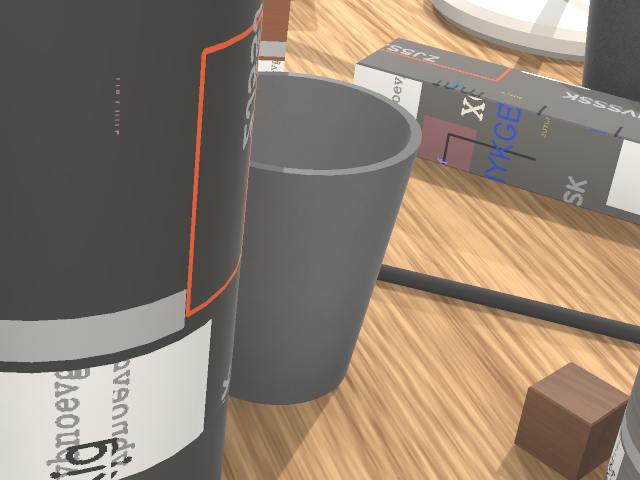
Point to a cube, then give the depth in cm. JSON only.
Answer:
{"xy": [571, 421], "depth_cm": 29.4}

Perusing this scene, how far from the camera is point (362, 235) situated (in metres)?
0.287

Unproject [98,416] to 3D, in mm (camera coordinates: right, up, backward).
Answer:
(-44, -35, -214)

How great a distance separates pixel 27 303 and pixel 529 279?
239 mm

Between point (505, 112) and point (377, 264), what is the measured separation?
0.170m

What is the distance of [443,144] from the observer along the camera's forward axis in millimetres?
471

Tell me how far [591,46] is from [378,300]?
204mm

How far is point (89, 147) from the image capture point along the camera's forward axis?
0.184m

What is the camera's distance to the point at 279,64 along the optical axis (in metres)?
0.427

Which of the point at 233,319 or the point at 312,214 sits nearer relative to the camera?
the point at 233,319

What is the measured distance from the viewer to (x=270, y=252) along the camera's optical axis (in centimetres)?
28.2

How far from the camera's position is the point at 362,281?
30.1cm

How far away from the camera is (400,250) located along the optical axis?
40.5cm

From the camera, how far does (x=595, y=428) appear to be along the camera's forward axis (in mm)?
293

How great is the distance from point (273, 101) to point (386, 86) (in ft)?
0.502

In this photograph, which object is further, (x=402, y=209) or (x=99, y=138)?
(x=402, y=209)

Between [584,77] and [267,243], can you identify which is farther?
[584,77]

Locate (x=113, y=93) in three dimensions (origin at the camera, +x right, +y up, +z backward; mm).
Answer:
(-35, 25, -181)
